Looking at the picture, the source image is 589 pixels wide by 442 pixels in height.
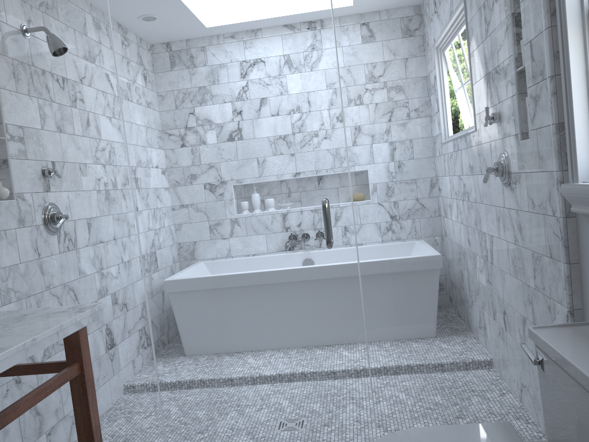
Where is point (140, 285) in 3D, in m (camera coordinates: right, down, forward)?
(-1.59, 0.66, 5.24)

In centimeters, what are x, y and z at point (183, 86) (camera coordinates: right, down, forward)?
(-144, -175, 661)

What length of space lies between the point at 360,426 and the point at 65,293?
282 cm

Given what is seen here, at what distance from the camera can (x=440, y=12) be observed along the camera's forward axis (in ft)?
20.1

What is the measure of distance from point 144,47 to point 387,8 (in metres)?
3.24

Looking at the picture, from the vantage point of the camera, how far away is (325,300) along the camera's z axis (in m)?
4.93

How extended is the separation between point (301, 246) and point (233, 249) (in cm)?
79

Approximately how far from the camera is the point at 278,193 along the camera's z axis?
6.14m

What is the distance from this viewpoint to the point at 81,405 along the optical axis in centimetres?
178

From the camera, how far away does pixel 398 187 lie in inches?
238

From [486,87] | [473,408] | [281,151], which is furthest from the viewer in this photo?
[281,151]

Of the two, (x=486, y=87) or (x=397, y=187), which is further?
(x=397, y=187)

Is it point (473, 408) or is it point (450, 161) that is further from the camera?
point (450, 161)

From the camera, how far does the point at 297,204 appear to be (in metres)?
6.08

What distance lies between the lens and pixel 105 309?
4.80 metres

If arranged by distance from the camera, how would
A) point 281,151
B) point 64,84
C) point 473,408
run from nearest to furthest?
point 473,408, point 64,84, point 281,151

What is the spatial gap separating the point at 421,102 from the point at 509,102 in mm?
1666

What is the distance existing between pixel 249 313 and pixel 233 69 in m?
3.33

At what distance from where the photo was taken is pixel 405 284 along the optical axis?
16.5 ft

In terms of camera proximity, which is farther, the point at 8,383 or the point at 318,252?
the point at 318,252

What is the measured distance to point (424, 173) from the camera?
20.1 feet

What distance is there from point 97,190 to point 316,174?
2.46 m

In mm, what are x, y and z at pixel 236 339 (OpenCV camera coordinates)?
(-558, 1146, 4920)
